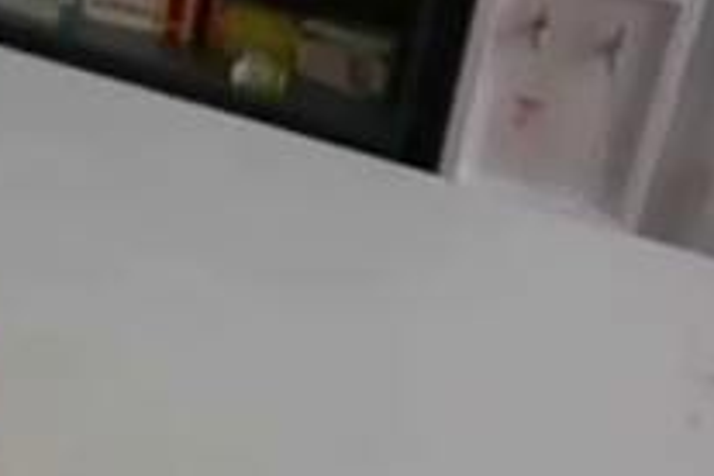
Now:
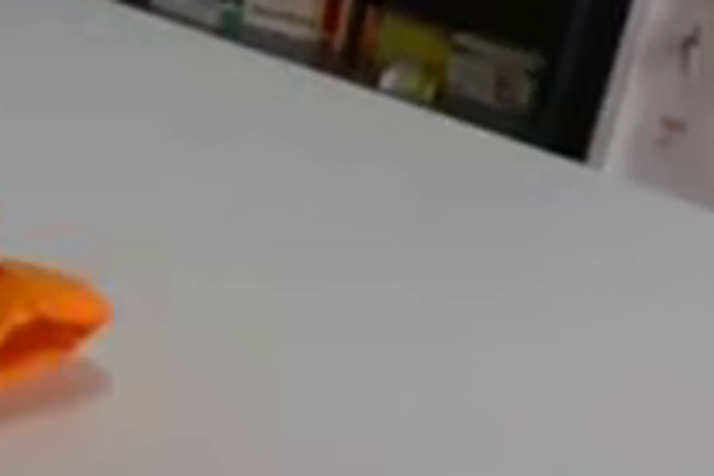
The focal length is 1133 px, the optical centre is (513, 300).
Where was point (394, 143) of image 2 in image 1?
[244, 165]
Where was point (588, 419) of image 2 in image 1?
[455, 441]
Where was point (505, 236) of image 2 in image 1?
[367, 259]
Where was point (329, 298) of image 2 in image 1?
[199, 341]
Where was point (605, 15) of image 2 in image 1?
out of view
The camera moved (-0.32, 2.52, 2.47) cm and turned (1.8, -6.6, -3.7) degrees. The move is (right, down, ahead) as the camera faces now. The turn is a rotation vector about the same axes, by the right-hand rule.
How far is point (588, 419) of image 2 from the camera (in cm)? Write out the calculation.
In image 1: (455, 441)
Lens distortion: small
With the camera's turn undone = (455, 441) rotated by (-1.8, 6.6, 3.7) degrees = (575, 478)
Disparity in y = 478 − 419 = 59 px
Pixels from centre = 478 − 300 = 178 px
Depth = (focal length × move down − pixels from centre × move ahead) / disparity = (1133 × 2.52 − 178 × 2.47) / 59 = (2855.16 − 439.66) / 59 = 2415.5 / 59 = 40.9 cm
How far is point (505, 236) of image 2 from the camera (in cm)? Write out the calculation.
In image 1: (367, 259)
Lens distortion: small
With the camera's turn undone = (367, 259) rotated by (-1.8, 6.6, 3.7) degrees = (500, 290)
Disparity in y = 290 − 236 = 54 px
Pixels from centre = 290 − 300 = -10 px
Depth = (focal length × move down − pixels from centre × move ahead) / disparity = (1133 × 2.52 − (-10) × 2.47) / 54 = (2855.16 − (-24.7)) / 54 = 2879.86 / 54 = 53.3 cm
